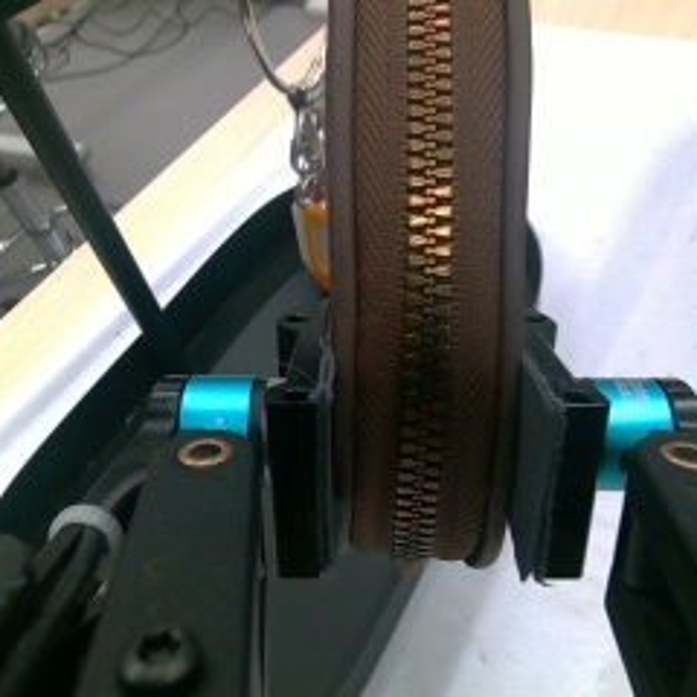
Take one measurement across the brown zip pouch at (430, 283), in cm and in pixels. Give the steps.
Real size ≈ 2.6 cm
Edge pixels: (335, 283), (524, 283)
Size in the image = 524 - 335 = 189 px
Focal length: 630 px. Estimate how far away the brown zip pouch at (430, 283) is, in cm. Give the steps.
Depth = focal length × real size / size in the image = 630 × 2.6 / 189 = 8.7 cm
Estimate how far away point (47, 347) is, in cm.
34.1
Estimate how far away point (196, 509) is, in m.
0.062
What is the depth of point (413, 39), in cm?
7.8
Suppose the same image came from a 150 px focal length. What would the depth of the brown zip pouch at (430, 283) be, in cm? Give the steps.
Depth = focal length × real size / size in the image = 150 × 2.6 / 189 = 2.1 cm
